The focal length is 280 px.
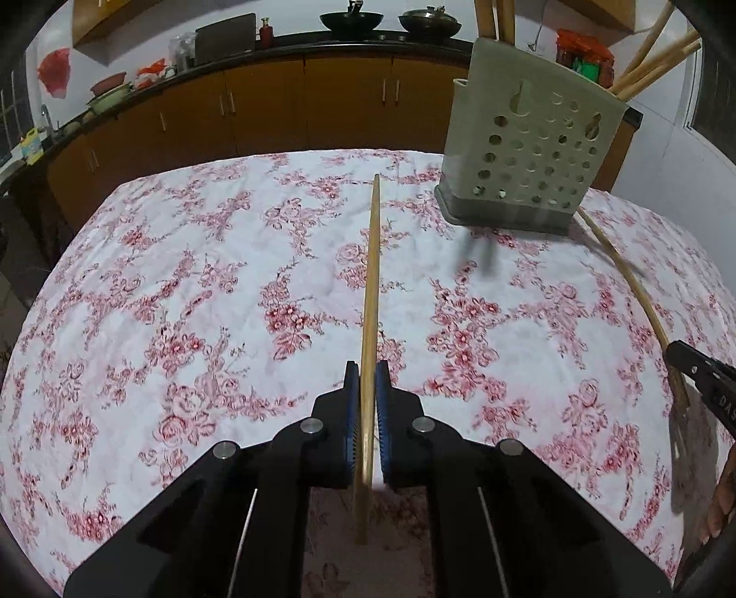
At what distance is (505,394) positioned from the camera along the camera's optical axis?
0.125 metres

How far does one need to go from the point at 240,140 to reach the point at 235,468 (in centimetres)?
149.6

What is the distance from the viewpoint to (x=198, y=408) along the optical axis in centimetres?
11.5

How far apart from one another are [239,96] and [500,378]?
144.5 cm

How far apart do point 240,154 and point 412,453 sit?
60.34 inches

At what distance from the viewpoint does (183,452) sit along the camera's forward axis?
0.099 meters

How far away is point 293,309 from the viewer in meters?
0.154

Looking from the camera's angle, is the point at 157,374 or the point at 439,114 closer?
the point at 157,374

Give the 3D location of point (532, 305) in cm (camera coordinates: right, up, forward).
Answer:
(10.7, -0.4, 16.1)

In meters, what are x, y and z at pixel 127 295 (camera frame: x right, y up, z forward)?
(-0.177, 0.002, 0.155)

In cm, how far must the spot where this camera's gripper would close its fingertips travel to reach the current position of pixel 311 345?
3.2

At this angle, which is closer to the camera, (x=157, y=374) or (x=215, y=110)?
(x=157, y=374)

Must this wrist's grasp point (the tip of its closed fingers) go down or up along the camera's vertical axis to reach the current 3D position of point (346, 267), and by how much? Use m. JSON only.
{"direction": "up", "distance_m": 0.054}

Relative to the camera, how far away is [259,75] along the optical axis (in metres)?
0.903

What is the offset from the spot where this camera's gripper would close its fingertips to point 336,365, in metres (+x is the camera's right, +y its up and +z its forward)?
(-0.015, 0.002, 0.004)

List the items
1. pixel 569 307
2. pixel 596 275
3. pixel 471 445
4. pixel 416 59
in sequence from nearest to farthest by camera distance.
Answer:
pixel 471 445 → pixel 569 307 → pixel 596 275 → pixel 416 59

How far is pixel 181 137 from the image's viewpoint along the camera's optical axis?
3.508 ft

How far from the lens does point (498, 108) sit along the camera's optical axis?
0.438ft

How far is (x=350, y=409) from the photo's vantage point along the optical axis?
0.085 meters

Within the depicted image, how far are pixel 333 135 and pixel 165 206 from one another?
117.6 centimetres

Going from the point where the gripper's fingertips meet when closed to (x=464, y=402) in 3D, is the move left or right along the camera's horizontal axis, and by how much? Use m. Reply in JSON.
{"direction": "right", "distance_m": 0.047}

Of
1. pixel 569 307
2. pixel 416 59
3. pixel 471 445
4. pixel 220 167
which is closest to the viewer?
pixel 471 445

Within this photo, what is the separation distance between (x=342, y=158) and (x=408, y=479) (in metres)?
0.293

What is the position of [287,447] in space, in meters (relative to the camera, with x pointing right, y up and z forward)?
(-0.021, -0.040, 0.066)

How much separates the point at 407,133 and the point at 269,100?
67.4 cm

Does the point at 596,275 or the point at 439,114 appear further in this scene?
the point at 439,114

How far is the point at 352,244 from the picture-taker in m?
0.190
